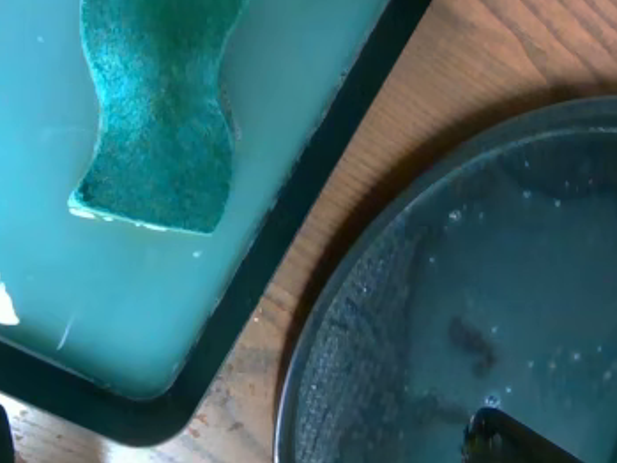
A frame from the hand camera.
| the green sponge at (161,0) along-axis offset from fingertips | 186 mm |
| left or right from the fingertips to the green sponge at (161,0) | left |
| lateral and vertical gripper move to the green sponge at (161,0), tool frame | left 32 mm, then up 55 mm |
